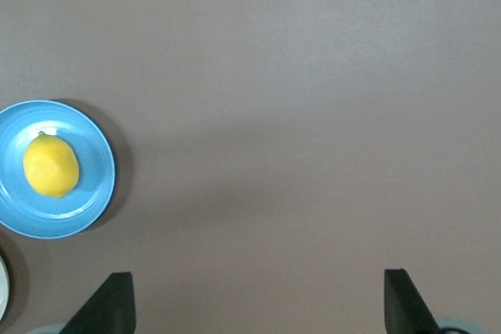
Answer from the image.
The lemon at (x=49, y=164) sits 55 cm from the camera.
For the lemon at (x=49, y=164), the width is 8 cm.
As the crow flies, the lemon at (x=49, y=164) to the blue plate at (x=90, y=186) is 7 cm.
